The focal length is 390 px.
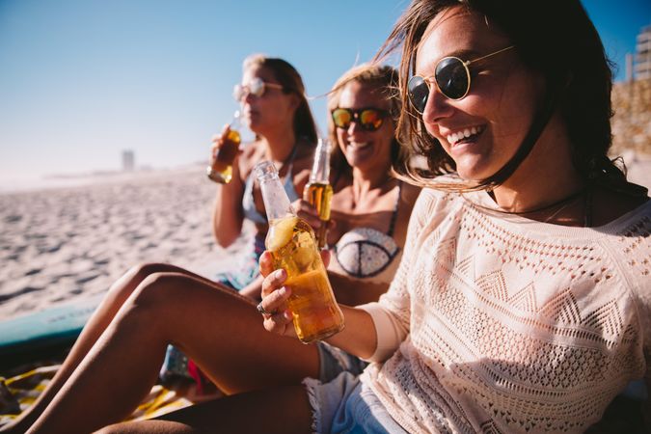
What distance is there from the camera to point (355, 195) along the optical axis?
3232 millimetres

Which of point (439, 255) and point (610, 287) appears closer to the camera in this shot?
point (610, 287)

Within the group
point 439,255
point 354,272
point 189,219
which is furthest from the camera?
point 189,219

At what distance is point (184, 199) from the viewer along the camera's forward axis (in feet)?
49.5

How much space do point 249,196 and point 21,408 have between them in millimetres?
2208

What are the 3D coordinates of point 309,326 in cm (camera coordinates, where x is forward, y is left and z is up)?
(142, 6, -40)

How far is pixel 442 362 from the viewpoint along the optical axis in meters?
1.55

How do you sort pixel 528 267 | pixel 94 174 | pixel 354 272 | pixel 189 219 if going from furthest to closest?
pixel 94 174 → pixel 189 219 → pixel 354 272 → pixel 528 267

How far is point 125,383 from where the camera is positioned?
166 centimetres

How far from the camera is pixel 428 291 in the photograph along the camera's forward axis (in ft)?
5.36

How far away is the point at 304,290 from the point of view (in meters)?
1.41

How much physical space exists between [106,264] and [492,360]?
22.2 ft

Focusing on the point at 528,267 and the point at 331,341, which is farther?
the point at 331,341

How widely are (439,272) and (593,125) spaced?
2.63ft

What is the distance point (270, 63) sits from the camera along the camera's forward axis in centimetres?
378

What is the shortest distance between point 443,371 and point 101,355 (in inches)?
55.3

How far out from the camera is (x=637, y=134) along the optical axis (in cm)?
1866

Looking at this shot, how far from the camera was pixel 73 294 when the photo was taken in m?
5.18

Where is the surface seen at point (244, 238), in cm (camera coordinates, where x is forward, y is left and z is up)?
(794, 166, -44)

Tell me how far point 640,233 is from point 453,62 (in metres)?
0.80

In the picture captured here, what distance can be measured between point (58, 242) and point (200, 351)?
825cm

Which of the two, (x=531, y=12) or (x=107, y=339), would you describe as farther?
(x=107, y=339)

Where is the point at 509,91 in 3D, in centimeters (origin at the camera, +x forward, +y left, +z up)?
(132, -62, 43)
